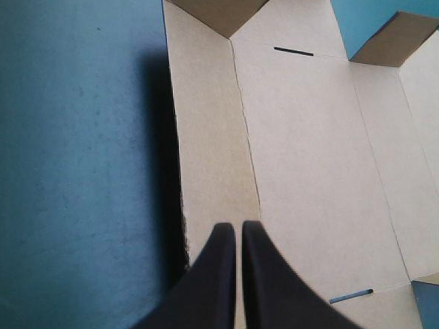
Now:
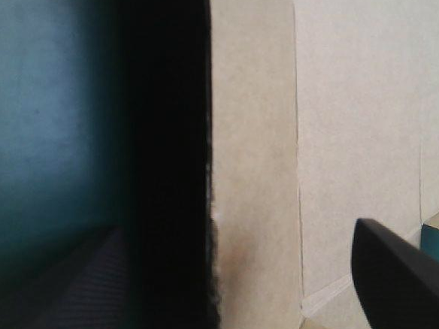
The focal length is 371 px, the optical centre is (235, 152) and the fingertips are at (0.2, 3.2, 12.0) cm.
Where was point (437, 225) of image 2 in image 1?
[430, 280]
